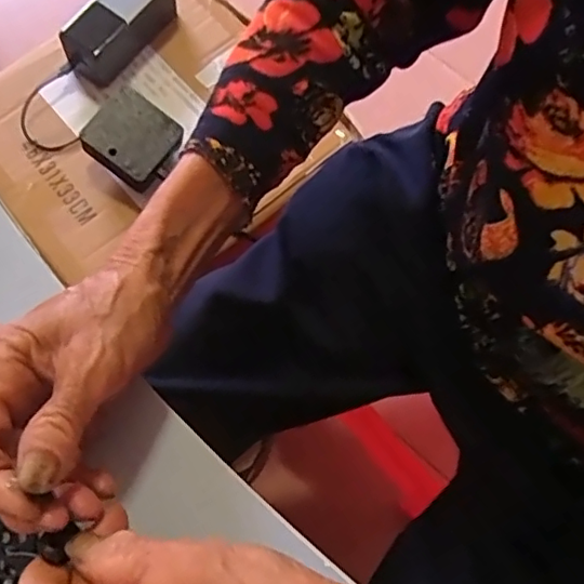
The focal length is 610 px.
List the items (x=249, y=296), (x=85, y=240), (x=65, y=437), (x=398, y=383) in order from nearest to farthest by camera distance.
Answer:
(x=65, y=437) → (x=249, y=296) → (x=398, y=383) → (x=85, y=240)

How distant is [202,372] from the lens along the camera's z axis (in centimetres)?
43.7

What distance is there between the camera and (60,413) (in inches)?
9.11

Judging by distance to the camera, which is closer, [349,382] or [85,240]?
[349,382]

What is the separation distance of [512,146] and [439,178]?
143 mm

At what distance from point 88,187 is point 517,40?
17.34 inches

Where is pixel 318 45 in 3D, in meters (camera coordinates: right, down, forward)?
(0.012, -0.137, 0.348)

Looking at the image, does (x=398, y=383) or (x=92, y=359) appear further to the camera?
(x=398, y=383)

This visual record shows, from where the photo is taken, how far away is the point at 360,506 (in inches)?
39.25

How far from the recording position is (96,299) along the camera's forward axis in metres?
0.258

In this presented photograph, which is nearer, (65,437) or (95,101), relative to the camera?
(65,437)

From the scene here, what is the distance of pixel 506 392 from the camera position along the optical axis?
44.9 centimetres

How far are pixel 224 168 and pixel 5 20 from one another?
1.560 meters

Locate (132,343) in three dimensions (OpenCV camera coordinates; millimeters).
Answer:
(-70, 23, 258)

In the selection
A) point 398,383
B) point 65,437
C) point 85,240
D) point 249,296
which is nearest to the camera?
point 65,437

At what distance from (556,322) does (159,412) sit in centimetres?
21.8

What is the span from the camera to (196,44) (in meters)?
0.673

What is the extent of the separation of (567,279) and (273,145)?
17.0cm

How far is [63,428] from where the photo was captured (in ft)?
0.755

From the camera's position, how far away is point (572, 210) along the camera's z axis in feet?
1.032

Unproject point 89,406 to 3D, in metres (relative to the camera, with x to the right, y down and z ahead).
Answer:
(-0.084, 0.047, 0.240)

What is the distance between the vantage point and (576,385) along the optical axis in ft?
1.250

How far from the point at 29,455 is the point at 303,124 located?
0.765ft
